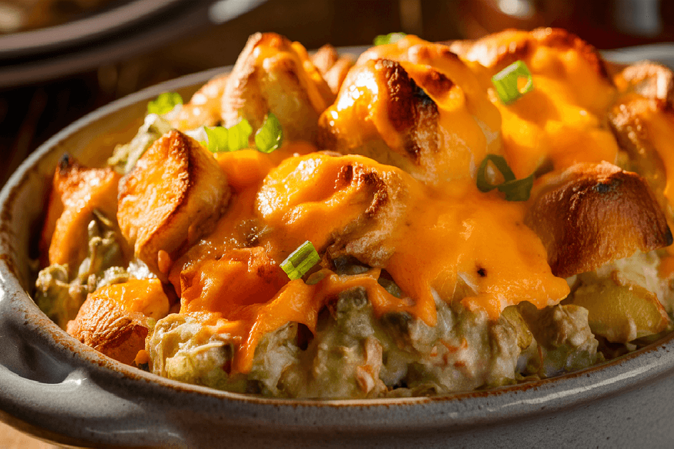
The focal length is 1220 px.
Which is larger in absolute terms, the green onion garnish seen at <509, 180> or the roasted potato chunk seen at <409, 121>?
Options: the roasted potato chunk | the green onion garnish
the roasted potato chunk
